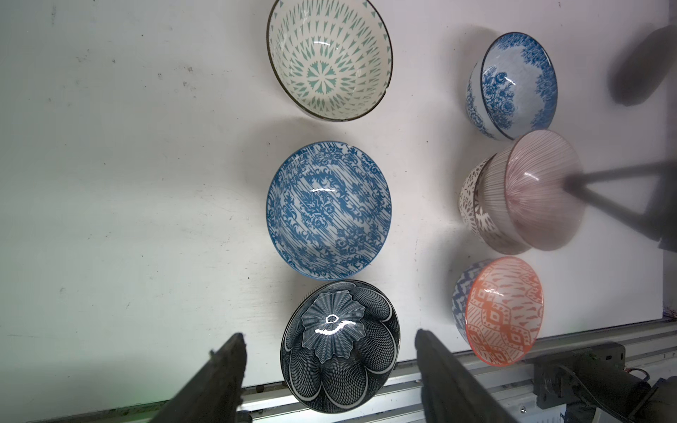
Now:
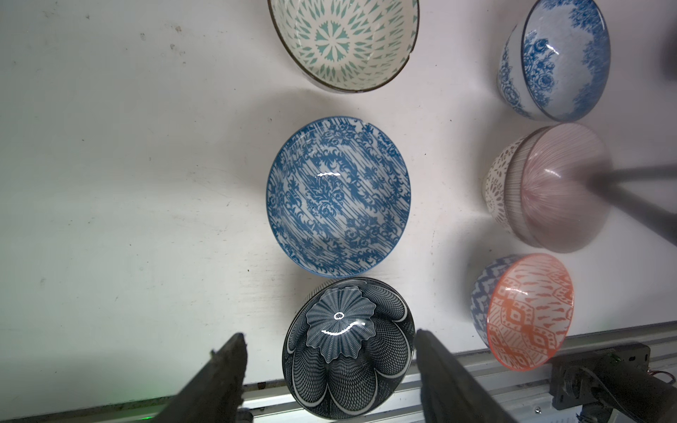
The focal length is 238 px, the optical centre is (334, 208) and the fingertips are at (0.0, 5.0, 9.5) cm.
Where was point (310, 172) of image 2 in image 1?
[304, 188]
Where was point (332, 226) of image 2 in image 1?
[324, 236]
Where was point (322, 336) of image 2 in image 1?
[316, 338]
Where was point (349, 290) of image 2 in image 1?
[341, 294]
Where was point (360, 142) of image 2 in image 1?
[347, 162]
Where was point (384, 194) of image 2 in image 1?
[369, 206]
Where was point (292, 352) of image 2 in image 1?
[289, 350]
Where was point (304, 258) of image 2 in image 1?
[299, 264]
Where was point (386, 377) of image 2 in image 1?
[375, 373]
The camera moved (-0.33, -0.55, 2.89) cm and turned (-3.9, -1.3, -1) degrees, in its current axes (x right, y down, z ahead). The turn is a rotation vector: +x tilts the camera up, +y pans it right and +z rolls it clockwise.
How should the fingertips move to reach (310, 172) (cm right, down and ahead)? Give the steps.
Same point in image 1: (304, 188)
Lens distortion: small
Corrected for the turn = (304, 188) rotated by (3.9, 1.3, 1) degrees = (310, 171)
Disparity in y = 171 - 172 = -1 px, too small to triangulate
Estimated depth ≈ 22.0 cm
Right of the camera ≈ -2.2 cm
Down from the camera ≈ -3.1 cm
From the fingertips = (right, down, depth) - fingertips = (-2.2, -3.1, 22.0) - (0.0, 5.0, 9.5) = (-2.2, -8.1, 12.5) cm
Would the fingertips close on that exact spot? no
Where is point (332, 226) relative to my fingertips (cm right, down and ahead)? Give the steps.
Same point in image 1: (324, 236)
Lens distortion: small
Corrected for the turn = (324, 236) rotated by (3.9, 1.3, 1) degrees = (329, 220)
Disparity in y = 220 - 226 = -6 px, too small to triangulate
Estimated depth ≈ 23.1 cm
Right of the camera = (x - centre x) × depth / focal length = (332 - 334) × 23.1 / 238 = -0.2 cm
Down from the camera = (y - centre y) × depth / focal length = (226 - 208) × 23.1 / 238 = 1.7 cm
From the fingertips = (right, down, depth) - fingertips = (-0.2, 1.7, 23.1) - (0.0, 5.0, 9.5) = (-0.2, -3.3, 13.6) cm
Would the fingertips close on that exact spot? no
